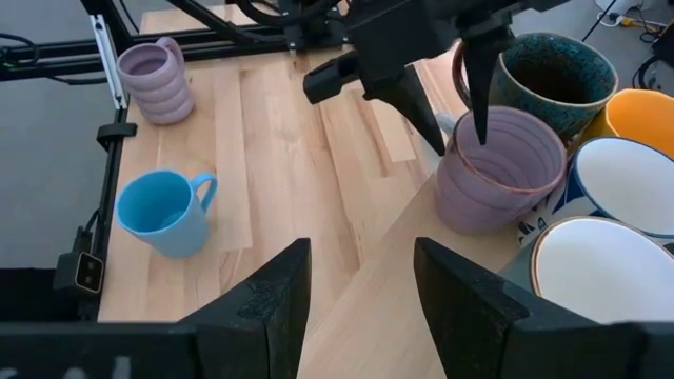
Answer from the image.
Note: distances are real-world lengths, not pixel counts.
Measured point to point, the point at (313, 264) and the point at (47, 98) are 206.2 centimeters apart.
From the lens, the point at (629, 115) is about 31.6 centimeters away.
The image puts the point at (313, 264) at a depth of 46.1 centimeters.
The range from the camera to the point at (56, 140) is 162.7 centimeters.
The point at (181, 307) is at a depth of 42.5 centimeters.
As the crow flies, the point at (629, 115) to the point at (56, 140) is 209.1 centimeters.
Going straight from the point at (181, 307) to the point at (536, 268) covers 39.8 centimeters.
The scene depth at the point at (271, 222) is 49.2 centimeters.
